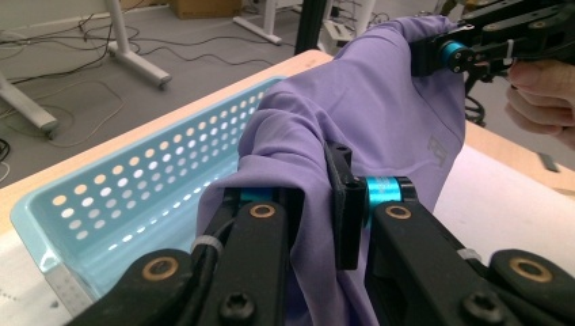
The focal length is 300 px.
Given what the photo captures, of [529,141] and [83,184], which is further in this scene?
[529,141]

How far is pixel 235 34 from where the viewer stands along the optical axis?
218.6cm

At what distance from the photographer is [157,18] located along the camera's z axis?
7.150ft

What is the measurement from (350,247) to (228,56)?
6.687ft

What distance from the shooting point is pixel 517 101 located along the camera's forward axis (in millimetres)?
229

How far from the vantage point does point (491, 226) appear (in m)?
0.364

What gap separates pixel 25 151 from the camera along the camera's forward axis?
3.771ft

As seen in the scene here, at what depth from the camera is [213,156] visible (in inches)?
13.52

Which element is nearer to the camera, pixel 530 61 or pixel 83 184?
pixel 530 61

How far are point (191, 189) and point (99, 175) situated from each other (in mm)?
104

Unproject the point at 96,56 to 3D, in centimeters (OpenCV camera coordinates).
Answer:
(-110.5, -61.7, 169.0)

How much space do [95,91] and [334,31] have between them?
1487mm

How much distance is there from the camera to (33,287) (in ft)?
0.776

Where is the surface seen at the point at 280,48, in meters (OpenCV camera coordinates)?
(-0.056, -0.840, 2.152)

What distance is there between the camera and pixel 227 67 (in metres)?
1.835

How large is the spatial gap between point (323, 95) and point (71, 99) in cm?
167.5
